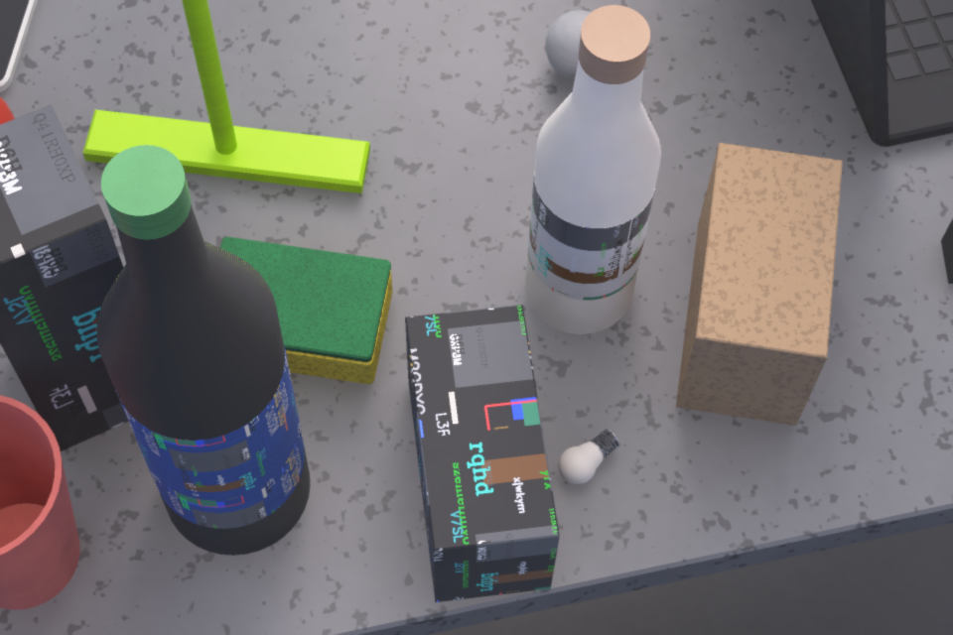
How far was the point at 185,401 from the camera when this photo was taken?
69.1 centimetres

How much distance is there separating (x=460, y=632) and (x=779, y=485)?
0.87m

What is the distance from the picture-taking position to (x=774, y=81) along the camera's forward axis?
1.00 m

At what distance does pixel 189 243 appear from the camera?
24.94 inches

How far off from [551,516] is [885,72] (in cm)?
31.1

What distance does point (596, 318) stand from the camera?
904 millimetres

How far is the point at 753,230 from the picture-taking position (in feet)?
2.79

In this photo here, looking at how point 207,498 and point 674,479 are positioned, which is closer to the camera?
point 207,498

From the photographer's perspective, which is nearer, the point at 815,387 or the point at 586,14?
the point at 815,387

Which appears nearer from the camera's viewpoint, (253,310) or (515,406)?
(253,310)

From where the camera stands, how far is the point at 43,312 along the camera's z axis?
2.500 feet

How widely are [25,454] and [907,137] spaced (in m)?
0.52

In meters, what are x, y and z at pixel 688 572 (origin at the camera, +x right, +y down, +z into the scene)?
(0.110, 0.133, 0.875)

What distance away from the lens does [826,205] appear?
2.819ft

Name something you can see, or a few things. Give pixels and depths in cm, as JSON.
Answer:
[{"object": "bottle", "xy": [594, 182], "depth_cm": 78.7}, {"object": "sponge", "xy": [325, 306], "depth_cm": 88.6}]

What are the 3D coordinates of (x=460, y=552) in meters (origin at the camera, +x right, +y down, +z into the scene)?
(-0.008, 0.109, 0.784)

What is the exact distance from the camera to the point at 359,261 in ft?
2.95

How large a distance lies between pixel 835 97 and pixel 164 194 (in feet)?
1.68
